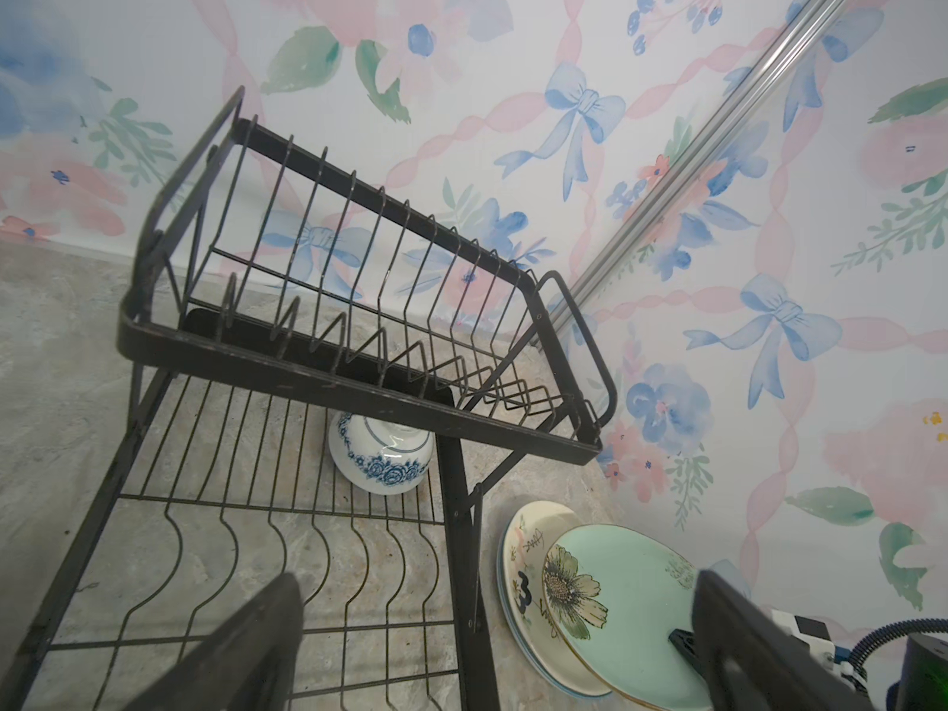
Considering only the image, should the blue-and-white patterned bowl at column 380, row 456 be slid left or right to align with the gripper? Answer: right
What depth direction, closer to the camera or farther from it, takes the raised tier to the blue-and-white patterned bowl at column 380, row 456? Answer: farther
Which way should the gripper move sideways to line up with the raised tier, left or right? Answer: left
